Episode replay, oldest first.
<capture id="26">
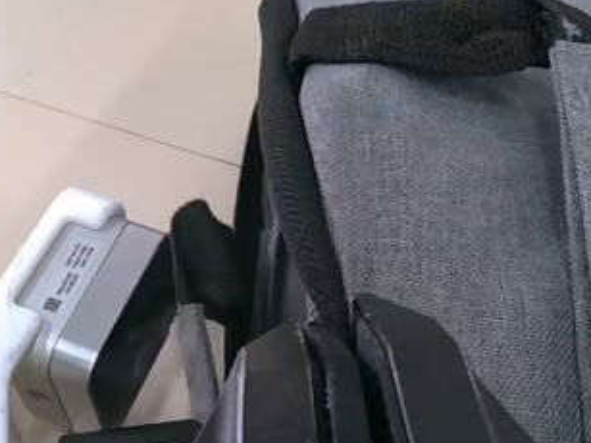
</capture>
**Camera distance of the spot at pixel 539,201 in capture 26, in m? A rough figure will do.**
Roughly 0.13 m.

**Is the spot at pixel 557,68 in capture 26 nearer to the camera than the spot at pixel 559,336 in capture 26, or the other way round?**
The spot at pixel 559,336 in capture 26, I think.

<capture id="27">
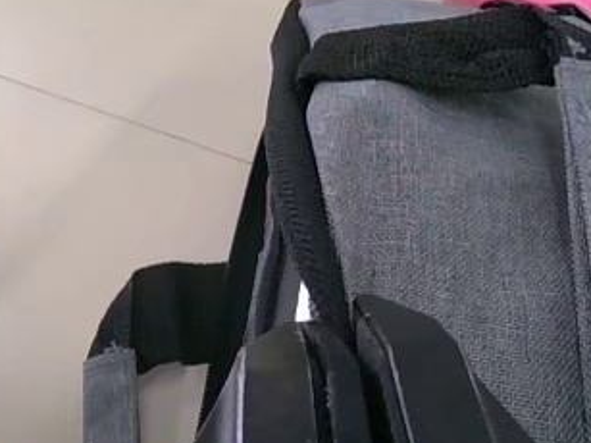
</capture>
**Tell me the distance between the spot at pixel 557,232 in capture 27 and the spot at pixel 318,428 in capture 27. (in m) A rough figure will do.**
I'd say 0.07 m.

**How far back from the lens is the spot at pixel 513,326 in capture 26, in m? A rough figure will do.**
Around 0.11 m.

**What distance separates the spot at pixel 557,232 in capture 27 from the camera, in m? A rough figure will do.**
I'd say 0.12 m.

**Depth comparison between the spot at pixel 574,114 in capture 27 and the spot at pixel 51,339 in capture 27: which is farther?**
The spot at pixel 51,339 in capture 27, by depth.

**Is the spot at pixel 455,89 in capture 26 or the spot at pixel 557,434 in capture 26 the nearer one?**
Pretty sure it's the spot at pixel 557,434 in capture 26.

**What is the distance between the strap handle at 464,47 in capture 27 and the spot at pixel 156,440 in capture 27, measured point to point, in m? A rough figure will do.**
Best guess: 0.13 m.

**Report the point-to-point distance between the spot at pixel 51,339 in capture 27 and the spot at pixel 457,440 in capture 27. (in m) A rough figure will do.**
Looks like 0.20 m.

